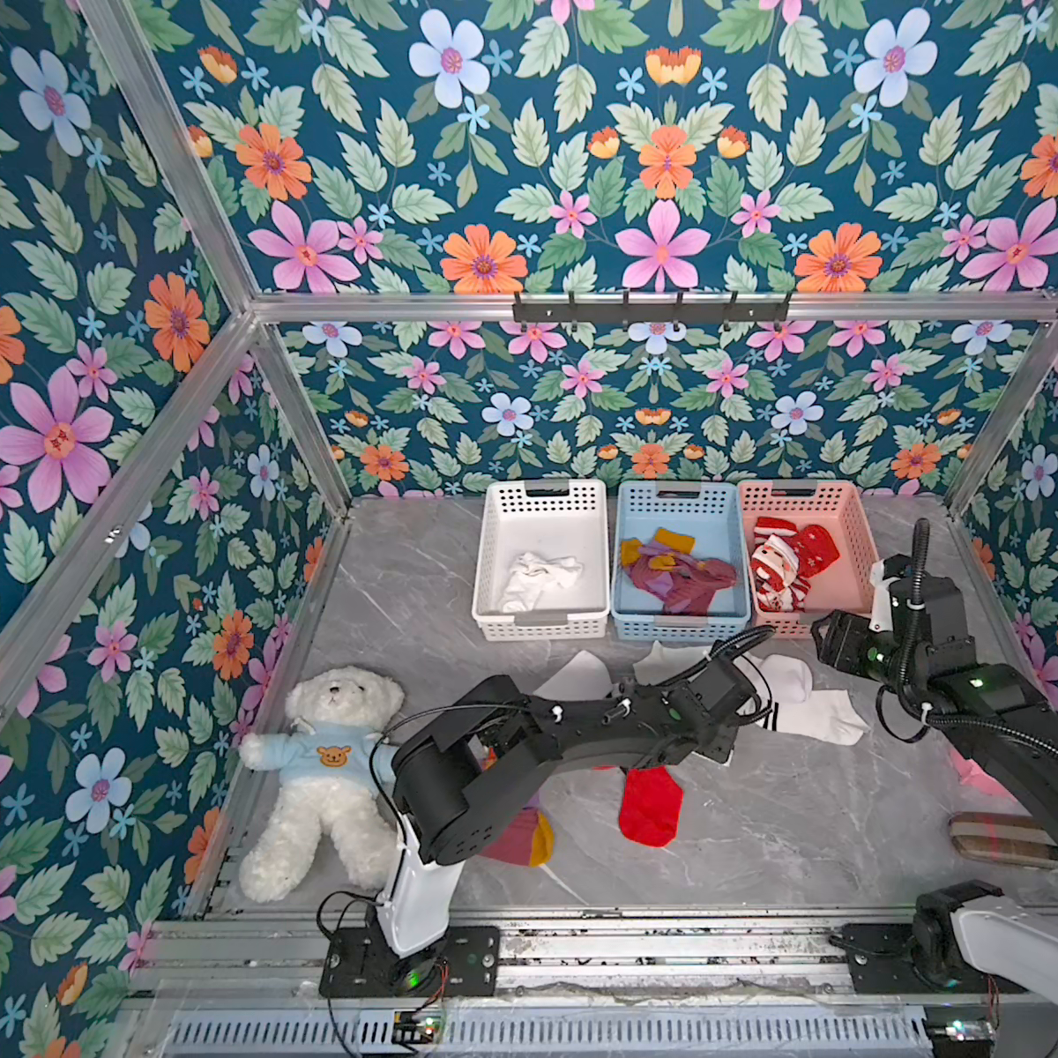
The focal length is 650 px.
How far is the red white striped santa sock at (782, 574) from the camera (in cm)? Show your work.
Real size ≈ 12.1 cm
Edges: (782, 536), (782, 612)
Apparent size = 612 - 536 = 76 px
Depth = focal length * real size / apparent size = 650 * 12.1 / 76 = 103.5 cm
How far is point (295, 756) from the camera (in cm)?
81.8
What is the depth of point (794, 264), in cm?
91.3
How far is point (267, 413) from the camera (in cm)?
104.0
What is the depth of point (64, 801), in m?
0.670
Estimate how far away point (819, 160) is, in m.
0.809
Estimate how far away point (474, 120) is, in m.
0.774
